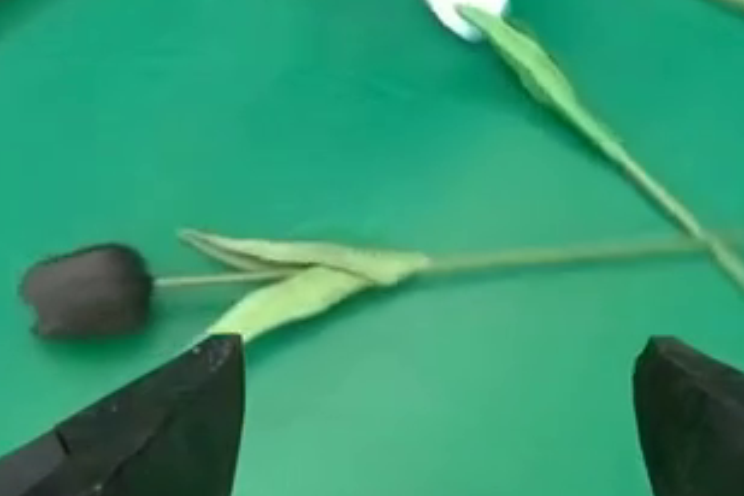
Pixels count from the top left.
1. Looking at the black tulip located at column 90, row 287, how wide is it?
approximately 0.047 m
